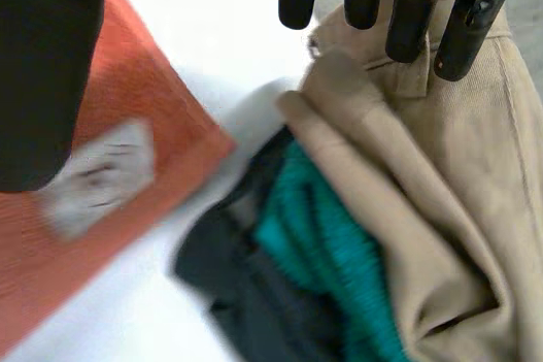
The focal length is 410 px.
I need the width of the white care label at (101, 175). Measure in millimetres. About 34 mm
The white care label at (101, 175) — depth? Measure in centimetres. About 20 cm
